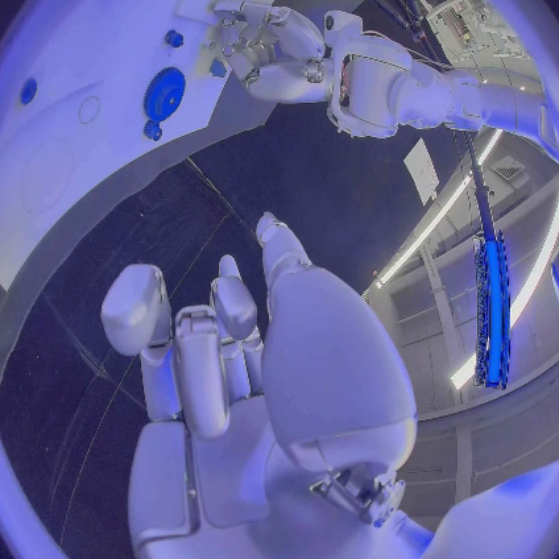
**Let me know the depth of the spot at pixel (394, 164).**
I'd say 33.8 inches.

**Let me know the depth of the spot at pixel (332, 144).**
I'd say 32.3 inches.

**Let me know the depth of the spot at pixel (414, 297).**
I'd say 86.8 inches.

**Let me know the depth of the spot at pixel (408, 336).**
I'd say 84.3 inches.

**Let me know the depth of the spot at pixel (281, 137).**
I'd say 31.5 inches.

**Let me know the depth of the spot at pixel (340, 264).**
I'd say 41.8 inches.

